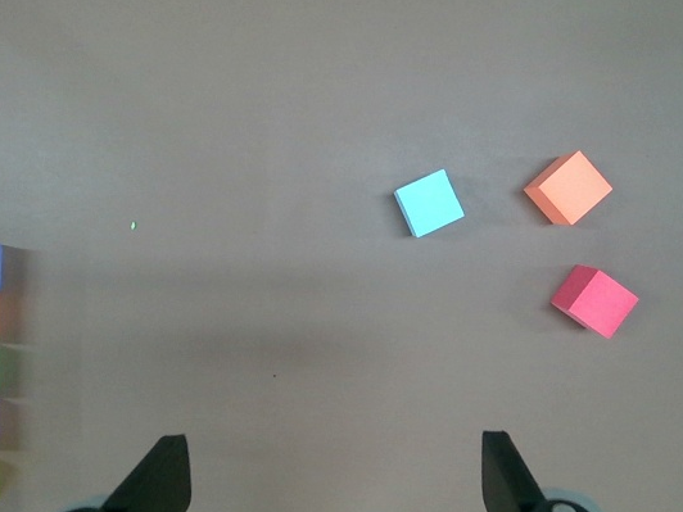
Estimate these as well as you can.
After a 700 millimeters push forward along its pointing axis, is the end effector still shy of the blue cube? Answer yes or no.

no

As viewed from the wrist camera, by how much is the blue cube above or below the gripper's line?

up: 80 millimeters

So is the blue cube left of the fingers, or right of them?

right

